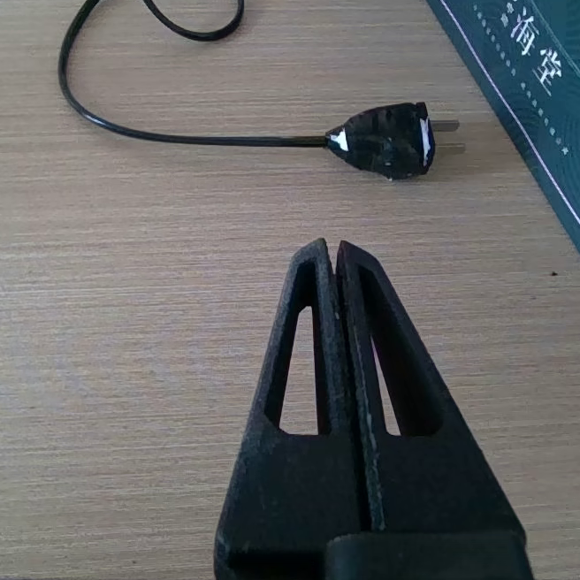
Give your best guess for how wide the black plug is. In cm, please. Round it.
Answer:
4 centimetres
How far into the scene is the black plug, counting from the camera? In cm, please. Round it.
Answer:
25 centimetres
